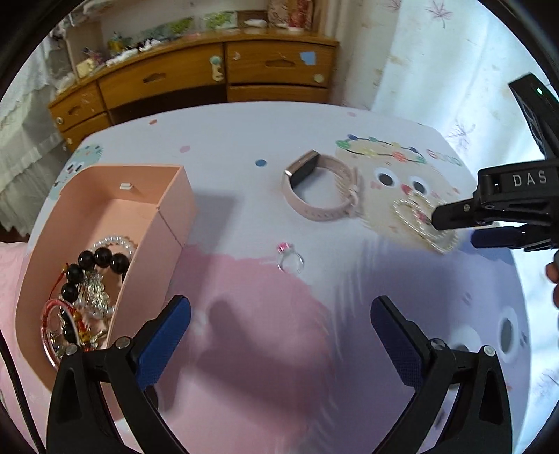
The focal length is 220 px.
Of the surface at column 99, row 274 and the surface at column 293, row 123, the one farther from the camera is the surface at column 293, row 123.
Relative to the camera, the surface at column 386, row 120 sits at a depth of 0.270 m.
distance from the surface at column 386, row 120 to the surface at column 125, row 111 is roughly 0.847 m
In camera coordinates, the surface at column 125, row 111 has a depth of 0.552 m.
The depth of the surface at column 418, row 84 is 0.263 m.
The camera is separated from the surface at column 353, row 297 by 0.136 m.
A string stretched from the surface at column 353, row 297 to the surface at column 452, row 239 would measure 0.132 m.
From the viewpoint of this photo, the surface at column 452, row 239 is 0.163 m away.
